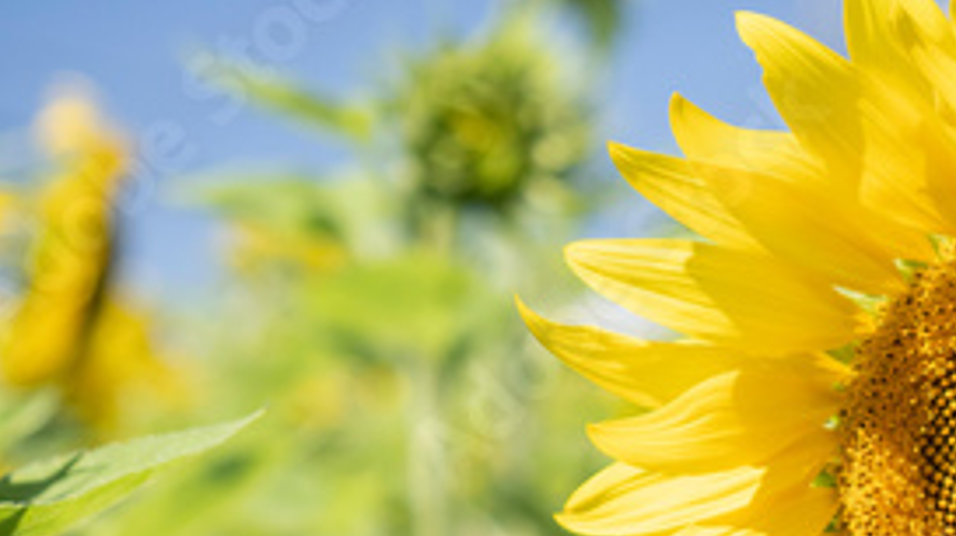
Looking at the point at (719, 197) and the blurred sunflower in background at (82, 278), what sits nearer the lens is the point at (719, 197).
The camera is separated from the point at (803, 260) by 42.7 cm.
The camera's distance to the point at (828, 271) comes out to 43.0 cm.
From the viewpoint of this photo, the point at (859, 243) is 43.0 cm away.
